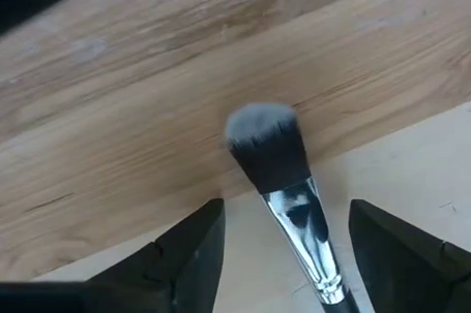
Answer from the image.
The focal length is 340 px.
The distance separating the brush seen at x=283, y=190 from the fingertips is 1.1 cm.
